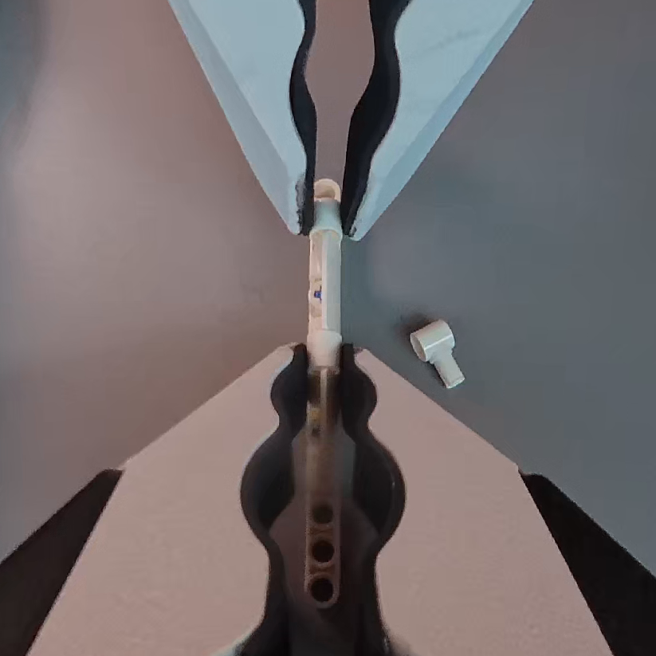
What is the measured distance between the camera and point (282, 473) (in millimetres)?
107

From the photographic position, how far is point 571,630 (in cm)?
6.8

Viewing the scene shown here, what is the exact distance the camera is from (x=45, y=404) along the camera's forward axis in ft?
0.502

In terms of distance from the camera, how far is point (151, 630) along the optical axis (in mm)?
68

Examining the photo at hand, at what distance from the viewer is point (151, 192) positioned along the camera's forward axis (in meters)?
0.177

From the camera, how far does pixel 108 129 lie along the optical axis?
0.185m

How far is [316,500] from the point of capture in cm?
13.6
